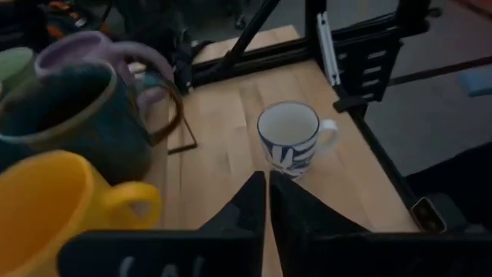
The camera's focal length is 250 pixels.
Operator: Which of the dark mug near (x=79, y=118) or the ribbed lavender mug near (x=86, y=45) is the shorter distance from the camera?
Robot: The dark mug
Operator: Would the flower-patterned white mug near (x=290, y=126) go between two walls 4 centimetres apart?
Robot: No
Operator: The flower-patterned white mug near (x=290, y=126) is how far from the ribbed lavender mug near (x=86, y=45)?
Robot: 26.6 centimetres
